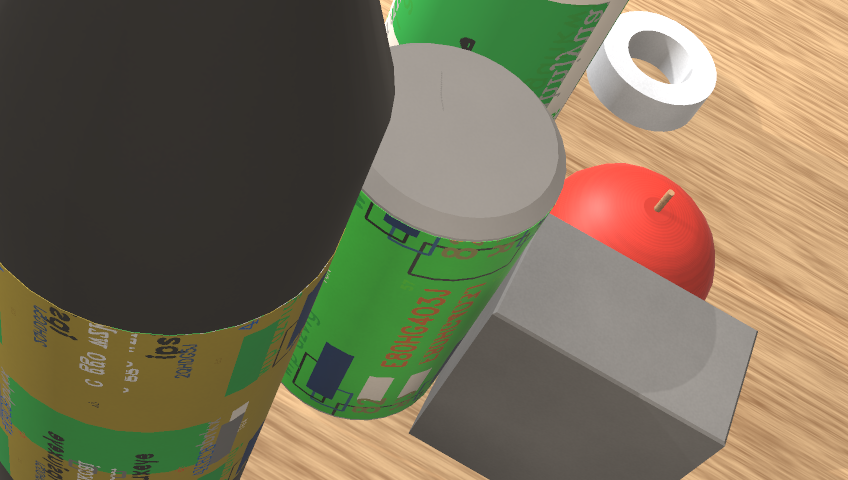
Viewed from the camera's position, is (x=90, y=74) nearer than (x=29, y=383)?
Yes

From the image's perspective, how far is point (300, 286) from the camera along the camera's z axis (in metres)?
0.20

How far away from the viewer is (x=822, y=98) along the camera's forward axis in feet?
1.74

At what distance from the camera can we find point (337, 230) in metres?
0.20

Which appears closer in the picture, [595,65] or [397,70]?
[397,70]

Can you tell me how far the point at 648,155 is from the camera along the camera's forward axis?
47.4 centimetres

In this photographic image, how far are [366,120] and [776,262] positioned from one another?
326 millimetres

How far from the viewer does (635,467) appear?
322 mm

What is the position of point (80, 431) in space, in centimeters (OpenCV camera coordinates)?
(-7.5, 4.2, 23.3)

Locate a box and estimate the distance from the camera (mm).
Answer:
(588, 371), 298 mm

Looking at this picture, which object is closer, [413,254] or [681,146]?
[413,254]

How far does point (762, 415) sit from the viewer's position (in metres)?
0.41

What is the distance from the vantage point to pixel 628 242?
36.0 centimetres

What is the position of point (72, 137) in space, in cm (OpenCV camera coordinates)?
(-5.2, -1.5, 15.9)

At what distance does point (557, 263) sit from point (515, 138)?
4.6 cm

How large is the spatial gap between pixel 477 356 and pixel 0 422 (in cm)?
13.2

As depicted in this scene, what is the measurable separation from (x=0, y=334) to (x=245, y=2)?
0.11 metres

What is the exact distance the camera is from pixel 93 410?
0.732 feet
